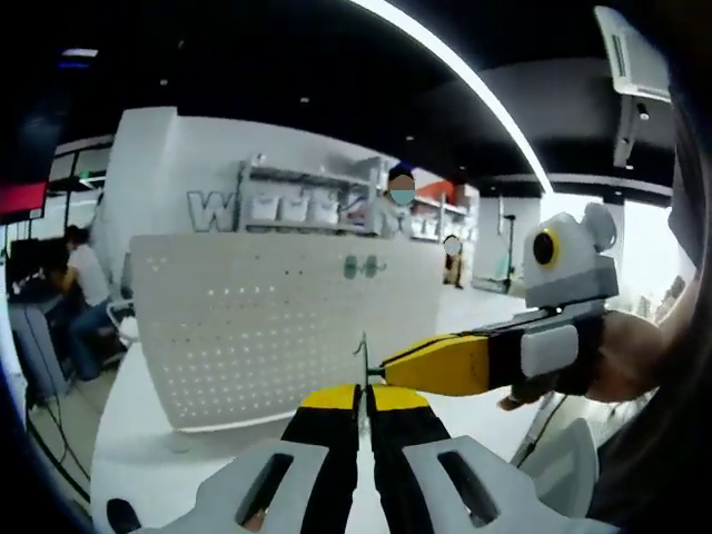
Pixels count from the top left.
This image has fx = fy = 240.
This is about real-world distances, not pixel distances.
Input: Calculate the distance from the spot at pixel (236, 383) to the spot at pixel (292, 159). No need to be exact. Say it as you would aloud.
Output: two hundred ninety-five centimetres
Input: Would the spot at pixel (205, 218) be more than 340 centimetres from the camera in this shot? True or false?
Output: false
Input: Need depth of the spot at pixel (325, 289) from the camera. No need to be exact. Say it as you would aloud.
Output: forty-three centimetres
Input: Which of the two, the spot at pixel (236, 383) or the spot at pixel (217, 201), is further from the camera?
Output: the spot at pixel (217, 201)
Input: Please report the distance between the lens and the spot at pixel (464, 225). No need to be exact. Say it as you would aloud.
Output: four hundred fifty-four centimetres
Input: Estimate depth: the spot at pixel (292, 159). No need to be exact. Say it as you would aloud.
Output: two hundred seventy-one centimetres
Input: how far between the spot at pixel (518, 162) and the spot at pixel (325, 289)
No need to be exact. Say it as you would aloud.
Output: four hundred sixty-four centimetres
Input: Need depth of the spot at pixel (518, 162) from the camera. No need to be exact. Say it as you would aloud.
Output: three hundred thirty centimetres
